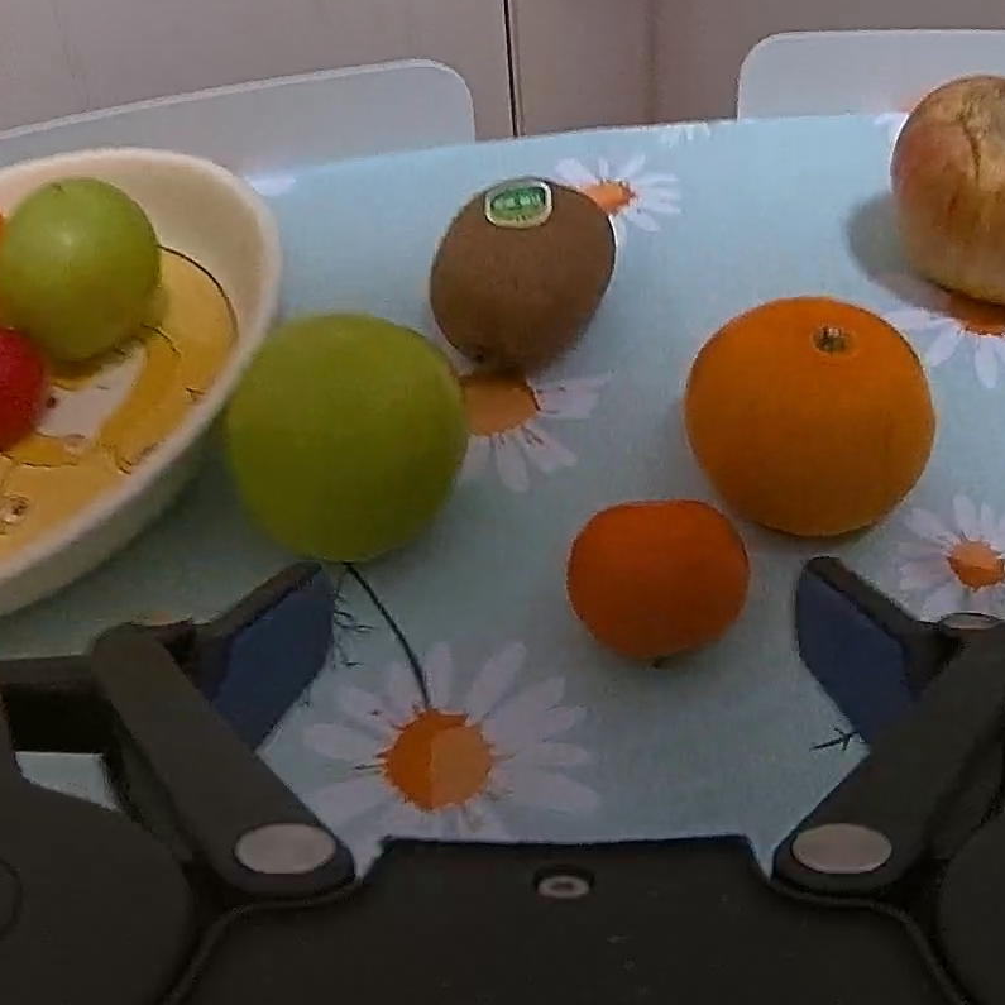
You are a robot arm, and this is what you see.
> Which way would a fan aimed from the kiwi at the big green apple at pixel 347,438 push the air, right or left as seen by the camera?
left
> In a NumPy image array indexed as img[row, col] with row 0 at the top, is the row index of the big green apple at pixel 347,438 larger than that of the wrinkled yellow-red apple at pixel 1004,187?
yes
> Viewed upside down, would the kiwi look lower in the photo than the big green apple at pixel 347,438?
yes
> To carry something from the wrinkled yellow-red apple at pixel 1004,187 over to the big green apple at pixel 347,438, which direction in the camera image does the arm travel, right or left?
left
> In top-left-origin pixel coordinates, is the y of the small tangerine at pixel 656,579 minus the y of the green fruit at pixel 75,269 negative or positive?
positive
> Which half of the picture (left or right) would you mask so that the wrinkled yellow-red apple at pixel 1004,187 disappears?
right
